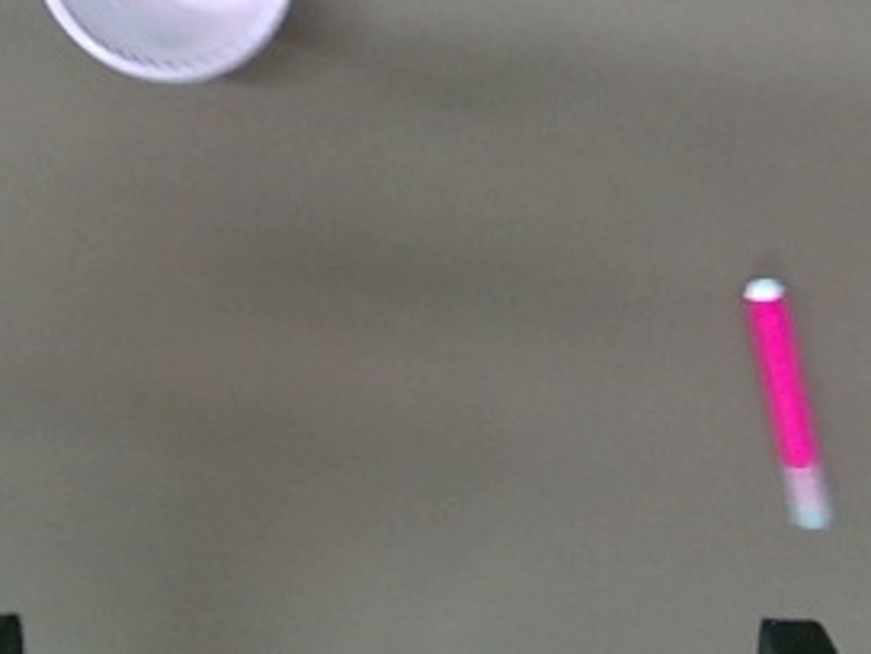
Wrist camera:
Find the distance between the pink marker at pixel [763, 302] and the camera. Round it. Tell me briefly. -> The distance from the camera to the pink marker at pixel [763, 302] is 57 cm.
